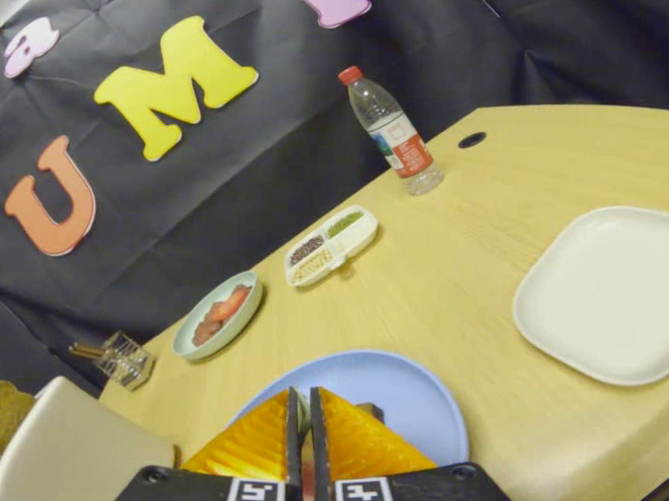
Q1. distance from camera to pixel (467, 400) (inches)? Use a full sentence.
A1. In camera coordinates, pixel (467, 400) has a depth of 7.1 in.

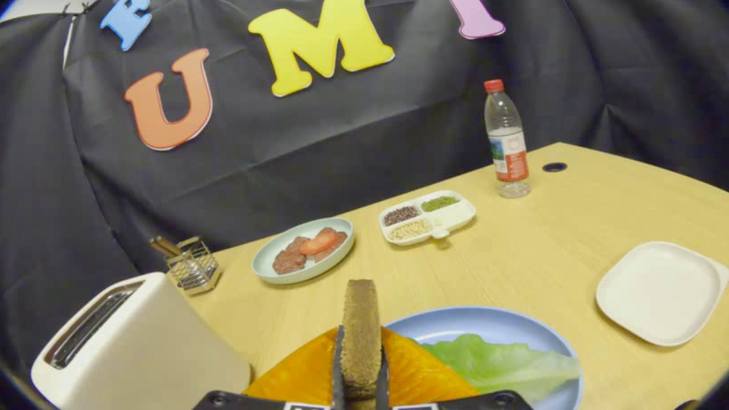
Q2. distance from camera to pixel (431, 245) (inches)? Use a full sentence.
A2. In camera coordinates, pixel (431, 245) has a depth of 16.7 in.

